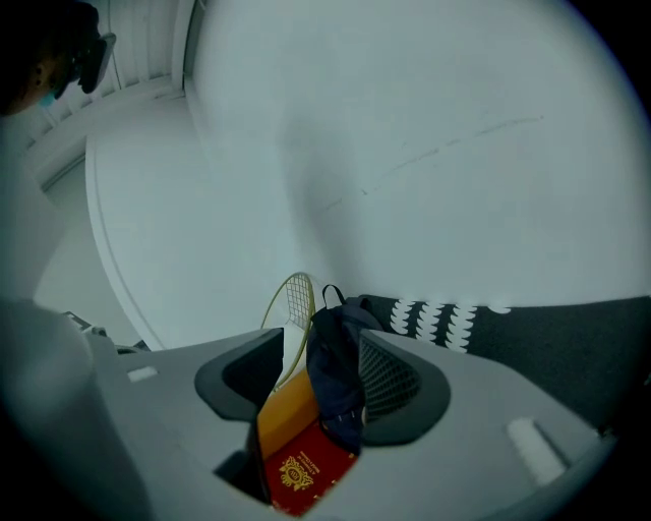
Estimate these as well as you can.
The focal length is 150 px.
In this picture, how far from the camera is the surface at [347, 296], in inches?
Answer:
21 inches
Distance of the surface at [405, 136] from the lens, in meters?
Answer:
0.22 meters
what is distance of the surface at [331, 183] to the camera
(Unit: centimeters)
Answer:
39 centimeters
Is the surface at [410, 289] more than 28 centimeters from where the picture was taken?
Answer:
Yep
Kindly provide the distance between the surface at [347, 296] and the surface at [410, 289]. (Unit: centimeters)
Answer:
23 centimeters
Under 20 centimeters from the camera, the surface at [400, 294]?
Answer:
Nope
